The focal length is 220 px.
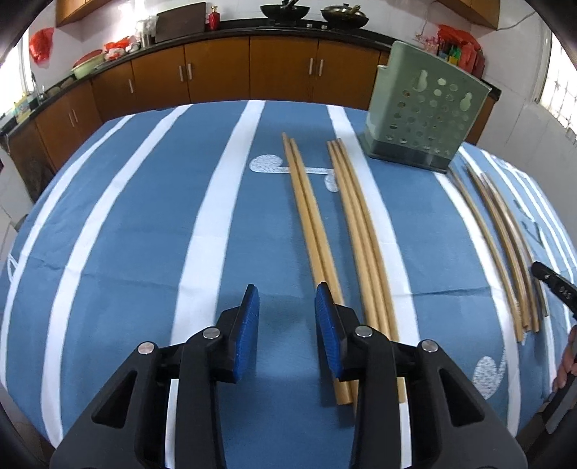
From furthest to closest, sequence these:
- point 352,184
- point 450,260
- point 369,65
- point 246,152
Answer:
point 369,65 > point 246,152 > point 352,184 > point 450,260

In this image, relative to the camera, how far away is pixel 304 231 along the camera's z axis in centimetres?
16.3

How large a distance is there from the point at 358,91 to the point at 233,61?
77.0 centimetres

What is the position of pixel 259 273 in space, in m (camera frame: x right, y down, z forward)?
(-0.019, 0.025, 0.142)

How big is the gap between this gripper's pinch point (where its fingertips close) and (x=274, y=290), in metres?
0.010

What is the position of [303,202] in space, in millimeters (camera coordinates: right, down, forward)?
(12, -25, 177)

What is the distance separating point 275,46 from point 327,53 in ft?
0.969

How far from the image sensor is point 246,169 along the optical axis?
0.680 feet

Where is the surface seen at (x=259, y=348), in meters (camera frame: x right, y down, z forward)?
(-0.016, 0.064, 0.113)

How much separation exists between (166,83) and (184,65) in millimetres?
165

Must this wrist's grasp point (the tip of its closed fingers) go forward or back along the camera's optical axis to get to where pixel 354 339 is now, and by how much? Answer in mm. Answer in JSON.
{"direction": "back", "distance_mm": 59}

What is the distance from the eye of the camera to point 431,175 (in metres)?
0.234

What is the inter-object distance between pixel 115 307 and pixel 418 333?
20.8 cm

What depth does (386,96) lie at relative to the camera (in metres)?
0.182

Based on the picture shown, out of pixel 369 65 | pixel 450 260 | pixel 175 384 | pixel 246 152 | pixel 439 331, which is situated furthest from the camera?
pixel 369 65

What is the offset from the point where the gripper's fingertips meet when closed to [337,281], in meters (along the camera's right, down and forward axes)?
(0.032, -0.004, 0.008)

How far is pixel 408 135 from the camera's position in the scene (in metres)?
0.210

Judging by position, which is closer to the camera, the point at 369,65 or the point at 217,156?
the point at 217,156

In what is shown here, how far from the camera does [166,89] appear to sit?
3.295 ft

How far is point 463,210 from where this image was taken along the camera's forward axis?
0.200 metres

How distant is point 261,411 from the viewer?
0.295 ft

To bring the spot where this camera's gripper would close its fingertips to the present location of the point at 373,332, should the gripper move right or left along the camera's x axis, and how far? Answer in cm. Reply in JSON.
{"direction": "right", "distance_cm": 3.2}

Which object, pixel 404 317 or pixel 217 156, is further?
pixel 217 156

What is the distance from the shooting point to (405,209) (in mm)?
189

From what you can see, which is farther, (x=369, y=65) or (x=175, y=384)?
(x=369, y=65)

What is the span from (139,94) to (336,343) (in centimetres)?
162.2

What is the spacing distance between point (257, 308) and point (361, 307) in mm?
66
